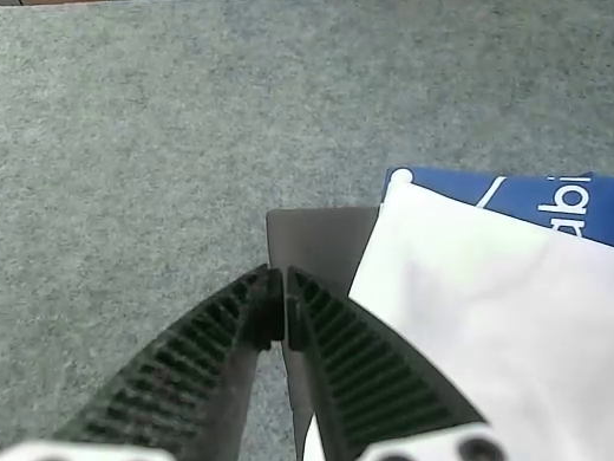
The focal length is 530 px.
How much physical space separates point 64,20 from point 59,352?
239 millimetres

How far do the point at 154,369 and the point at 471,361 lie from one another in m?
0.151

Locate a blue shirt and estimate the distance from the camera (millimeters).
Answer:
(559, 205), 232 millimeters

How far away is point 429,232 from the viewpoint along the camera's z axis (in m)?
0.229

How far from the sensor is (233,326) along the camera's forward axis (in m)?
0.112

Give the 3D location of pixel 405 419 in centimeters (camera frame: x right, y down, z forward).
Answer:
(1.6, 3.1, 8.9)

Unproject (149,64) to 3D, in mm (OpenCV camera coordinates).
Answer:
(-107, -113, 363)

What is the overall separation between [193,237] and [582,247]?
0.199 m

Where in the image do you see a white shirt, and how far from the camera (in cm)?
[511,324], 21.6 cm

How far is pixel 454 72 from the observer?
13.72 inches

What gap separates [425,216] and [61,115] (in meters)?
0.250

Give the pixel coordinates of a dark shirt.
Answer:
[312, 240]

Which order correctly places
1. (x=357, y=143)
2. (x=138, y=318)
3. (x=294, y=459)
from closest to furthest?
1. (x=294, y=459)
2. (x=138, y=318)
3. (x=357, y=143)

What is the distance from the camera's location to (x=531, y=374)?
0.209 metres

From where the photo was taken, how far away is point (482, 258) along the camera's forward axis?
0.223 m

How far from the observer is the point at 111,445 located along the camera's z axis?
0.266 feet

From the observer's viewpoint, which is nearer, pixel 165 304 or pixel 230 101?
pixel 165 304

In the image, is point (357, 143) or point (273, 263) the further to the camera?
point (357, 143)

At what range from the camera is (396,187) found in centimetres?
24.1

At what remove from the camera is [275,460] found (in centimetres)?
25.8
